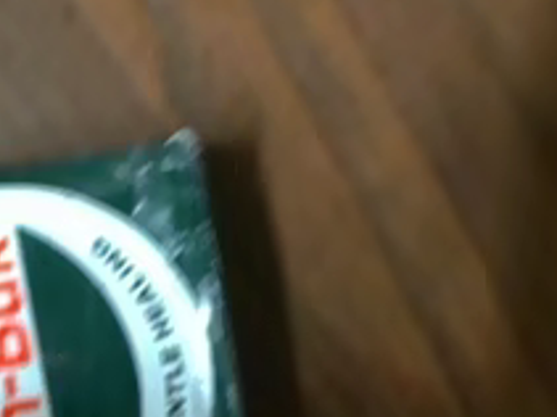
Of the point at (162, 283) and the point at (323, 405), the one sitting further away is the point at (323, 405).
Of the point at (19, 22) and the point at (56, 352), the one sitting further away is the point at (19, 22).
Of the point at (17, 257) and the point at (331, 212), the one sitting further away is the point at (331, 212).
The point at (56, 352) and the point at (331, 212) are 5.6 cm apart.
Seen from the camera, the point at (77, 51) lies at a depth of 14.1 cm.
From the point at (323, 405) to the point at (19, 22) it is 8.2 cm.
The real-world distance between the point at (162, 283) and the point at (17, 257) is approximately 2.0 cm.
